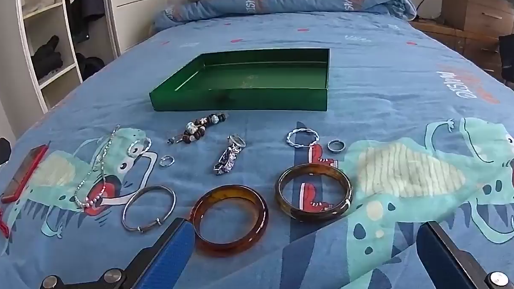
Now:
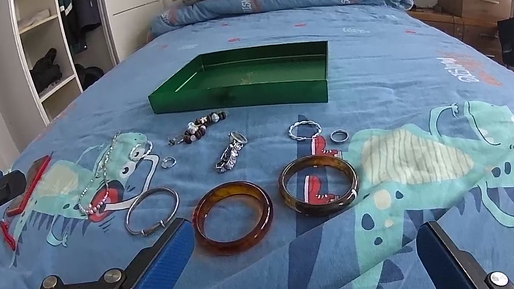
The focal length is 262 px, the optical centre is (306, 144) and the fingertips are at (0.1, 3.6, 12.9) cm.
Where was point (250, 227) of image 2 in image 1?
[245, 230]
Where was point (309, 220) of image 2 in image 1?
[303, 227]
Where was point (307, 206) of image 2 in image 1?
[301, 213]
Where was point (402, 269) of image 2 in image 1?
[390, 279]
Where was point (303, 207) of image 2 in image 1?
[298, 214]
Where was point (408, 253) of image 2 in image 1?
[397, 264]
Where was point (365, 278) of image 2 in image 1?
[354, 285]
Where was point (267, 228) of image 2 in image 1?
[262, 233]
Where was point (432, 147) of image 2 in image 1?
[426, 162]
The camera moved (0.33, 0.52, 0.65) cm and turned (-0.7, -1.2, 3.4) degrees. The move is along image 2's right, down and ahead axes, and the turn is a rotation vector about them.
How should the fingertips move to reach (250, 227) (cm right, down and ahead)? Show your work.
In image 1: (245, 230)
Lens distortion: small
Without the rotation = (245, 230) rotated by (0.7, 1.2, -3.4) degrees = (256, 229)
Disparity in x = 256 - 250 = 6 px, too small to triangulate
Estimated depth ~ 21.6 cm
Right of the camera ~ -4.9 cm
Down from the camera ~ 7.2 cm
From the fingertips = (right, down, depth) - fingertips = (-4.9, 7.2, 21.6) - (0.1, 3.6, 12.9) = (-5.0, 3.6, 8.7) cm
Between the fingers? no
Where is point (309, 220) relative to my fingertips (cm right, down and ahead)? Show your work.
In image 1: (303, 227)
Lens distortion: small
Without the rotation = (303, 227) rotated by (0.7, 1.2, -3.4) degrees = (313, 223)
Disparity in x = 313 - 309 = 4 px, too small to triangulate
Estimated depth ~ 21.7 cm
Right of the camera ~ 0.3 cm
Down from the camera ~ 6.5 cm
From the fingertips = (right, down, depth) - fingertips = (0.3, 6.5, 21.7) - (0.1, 3.6, 12.9) = (0.2, 2.9, 8.8) cm
Between the fingers? no
